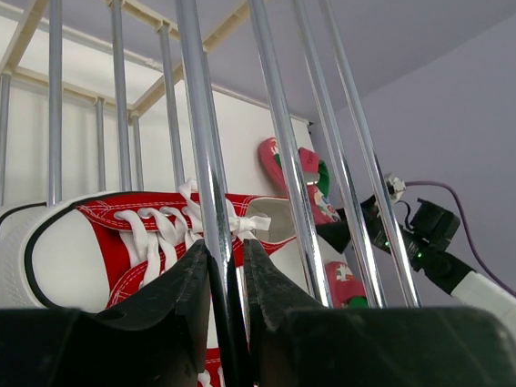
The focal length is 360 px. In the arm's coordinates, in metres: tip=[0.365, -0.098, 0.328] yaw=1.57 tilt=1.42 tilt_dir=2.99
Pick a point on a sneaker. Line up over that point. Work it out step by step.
Sneaker: at (94, 249)
Spot straight below the gripper: (117, 286)
Offset right in the picture ≈ -0.018 m
Offset up in the picture ≈ 0.019 m
Picture right, in the arm's axes = (cos(yaw), sin(yaw)) = (cos(1.57), sin(1.57)) = (0.001, 1.000)
Picture up, in the arm's axes = (-sin(yaw), cos(yaw)) = (-1.000, 0.001)
Move = offset right × picture right + offset up × picture up = -0.018 × (0.001, 1.000) + 0.019 × (-1.000, 0.001) = (-0.019, -0.018) m
New position = tip + move = (0.365, -0.098) + (-0.019, -0.018) = (0.346, -0.116) m
Distance to move = √((-0.019)² + (-0.018)²) = 0.026 m
Lined up before moving (within 0.02 m)? 0.026 ≥ 0.02, so no
